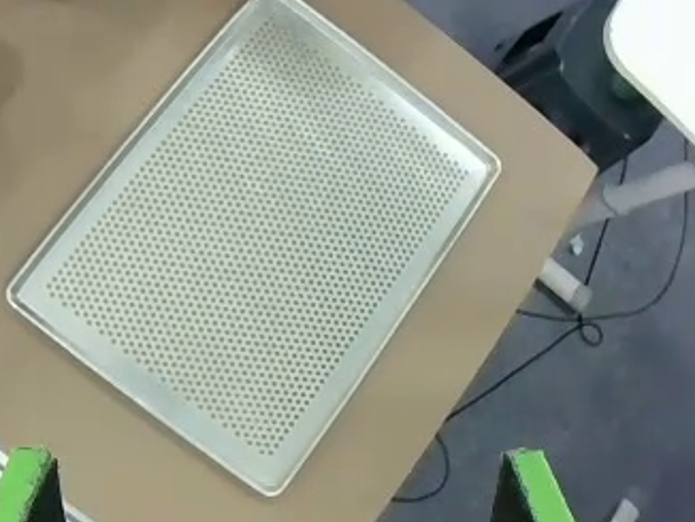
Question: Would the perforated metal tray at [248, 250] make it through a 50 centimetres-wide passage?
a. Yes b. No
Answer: a. Yes

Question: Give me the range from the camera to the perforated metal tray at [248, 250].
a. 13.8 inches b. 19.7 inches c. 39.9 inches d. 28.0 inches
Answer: d. 28.0 inches

